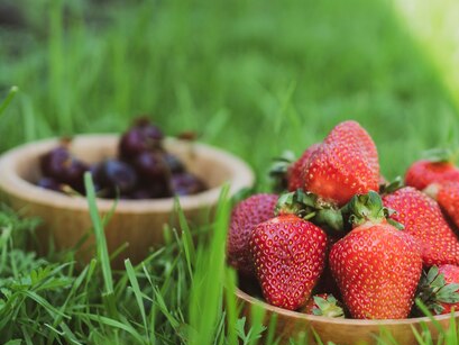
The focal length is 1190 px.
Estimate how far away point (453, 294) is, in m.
0.56
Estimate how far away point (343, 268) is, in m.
0.56
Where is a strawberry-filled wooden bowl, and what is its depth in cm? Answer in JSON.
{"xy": [379, 251], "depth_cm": 55.4}
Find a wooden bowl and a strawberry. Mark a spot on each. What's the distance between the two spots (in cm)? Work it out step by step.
Wooden bowl: pixel (404, 329), depth: about 54.3 cm
Strawberry: pixel (375, 263), depth: about 55.3 cm
Difference in the image plane: about 3.3 cm
Depth difference = 55.3 - 54.3 = 1.0 cm
Straight-line distance = sqrt(difference in the image plane^2 + depth difference^2) = sqrt(3.3^2 + 1.0^2) = 3.4 cm
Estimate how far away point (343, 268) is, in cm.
55.9
